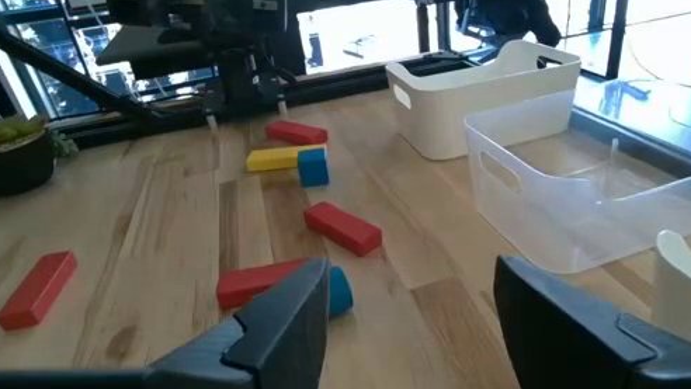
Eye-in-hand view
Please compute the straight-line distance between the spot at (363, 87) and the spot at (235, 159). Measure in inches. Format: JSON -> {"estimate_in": 11}
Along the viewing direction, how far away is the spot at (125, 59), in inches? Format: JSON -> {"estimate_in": 39}
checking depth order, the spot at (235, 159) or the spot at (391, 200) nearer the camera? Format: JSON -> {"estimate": "spot at (391, 200)"}
